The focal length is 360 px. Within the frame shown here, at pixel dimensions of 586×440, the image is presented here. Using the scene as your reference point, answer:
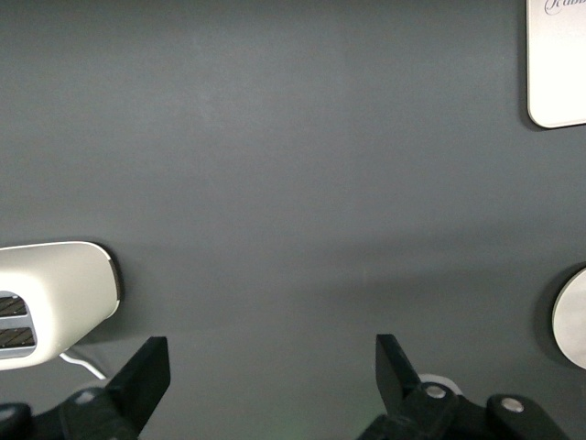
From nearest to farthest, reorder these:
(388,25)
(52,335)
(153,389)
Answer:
(153,389) → (52,335) → (388,25)

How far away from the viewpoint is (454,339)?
0.601 metres

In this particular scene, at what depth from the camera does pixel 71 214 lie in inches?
22.46

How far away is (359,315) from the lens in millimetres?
596

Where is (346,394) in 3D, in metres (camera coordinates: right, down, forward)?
(0.090, 0.301, 0.624)

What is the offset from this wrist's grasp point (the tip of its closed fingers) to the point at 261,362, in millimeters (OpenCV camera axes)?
(-50, 178, 451)

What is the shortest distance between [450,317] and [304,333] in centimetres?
24.8

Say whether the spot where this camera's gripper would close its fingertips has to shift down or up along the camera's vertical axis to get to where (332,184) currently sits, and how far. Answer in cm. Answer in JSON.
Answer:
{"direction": "up", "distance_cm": 12.3}

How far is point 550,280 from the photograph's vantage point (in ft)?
1.901

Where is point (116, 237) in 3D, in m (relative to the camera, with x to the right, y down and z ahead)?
(-0.293, 0.023, 0.577)

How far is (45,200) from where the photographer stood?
0.567m

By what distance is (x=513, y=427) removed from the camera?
0.089 meters

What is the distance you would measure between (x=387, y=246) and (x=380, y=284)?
6.6cm

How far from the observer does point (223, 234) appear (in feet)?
1.881

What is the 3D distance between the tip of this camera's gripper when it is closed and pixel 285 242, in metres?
0.411

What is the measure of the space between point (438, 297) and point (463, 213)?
145 mm

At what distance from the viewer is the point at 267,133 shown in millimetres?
542

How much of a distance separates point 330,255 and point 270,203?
5.03 inches

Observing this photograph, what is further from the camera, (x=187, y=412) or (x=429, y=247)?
(x=187, y=412)

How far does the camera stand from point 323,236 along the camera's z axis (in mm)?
571

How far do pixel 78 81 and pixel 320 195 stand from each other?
406 millimetres

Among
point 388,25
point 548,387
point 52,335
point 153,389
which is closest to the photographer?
point 153,389

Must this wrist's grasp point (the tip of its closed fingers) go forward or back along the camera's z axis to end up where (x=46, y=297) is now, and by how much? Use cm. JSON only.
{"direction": "forward", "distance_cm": 26.4}

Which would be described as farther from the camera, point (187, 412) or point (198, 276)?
point (187, 412)

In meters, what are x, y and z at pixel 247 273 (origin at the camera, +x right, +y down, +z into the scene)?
(-0.079, 0.082, 0.585)

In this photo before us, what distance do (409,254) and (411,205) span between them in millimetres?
79
